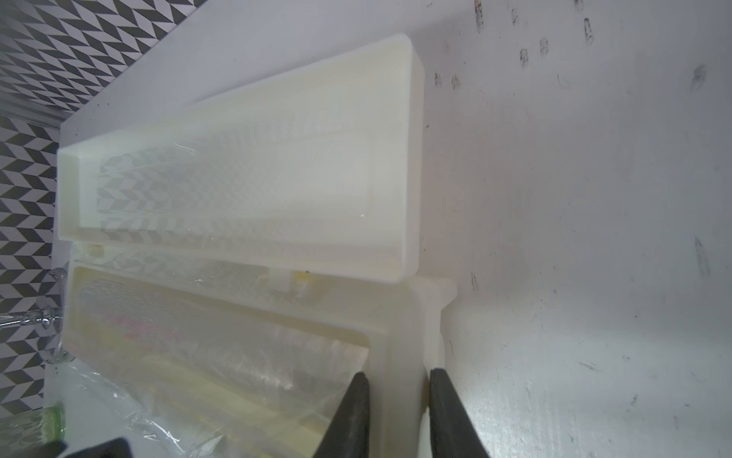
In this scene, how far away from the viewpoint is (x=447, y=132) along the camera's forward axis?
0.531 ft

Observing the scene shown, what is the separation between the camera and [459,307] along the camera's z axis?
0.494 ft

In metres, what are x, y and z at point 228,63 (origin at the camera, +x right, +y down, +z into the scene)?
(-0.150, -0.165, 0.266)

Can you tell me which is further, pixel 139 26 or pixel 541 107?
pixel 139 26

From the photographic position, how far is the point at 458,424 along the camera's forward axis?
0.066 metres

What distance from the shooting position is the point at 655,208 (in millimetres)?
119

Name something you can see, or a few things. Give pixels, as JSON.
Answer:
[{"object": "open box", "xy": [245, 186]}]

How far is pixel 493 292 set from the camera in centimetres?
14.4

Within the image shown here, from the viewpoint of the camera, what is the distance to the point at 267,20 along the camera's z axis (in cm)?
24.5

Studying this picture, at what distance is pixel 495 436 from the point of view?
0.455 ft

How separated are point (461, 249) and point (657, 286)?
86 mm

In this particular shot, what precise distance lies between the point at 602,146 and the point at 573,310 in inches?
3.10

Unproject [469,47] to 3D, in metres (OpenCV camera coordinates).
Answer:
(0.060, -0.110, 0.162)

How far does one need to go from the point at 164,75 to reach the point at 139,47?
92 mm

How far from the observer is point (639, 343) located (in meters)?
0.117

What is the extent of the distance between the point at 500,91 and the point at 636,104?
6.3cm

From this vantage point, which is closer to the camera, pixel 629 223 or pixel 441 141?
pixel 629 223
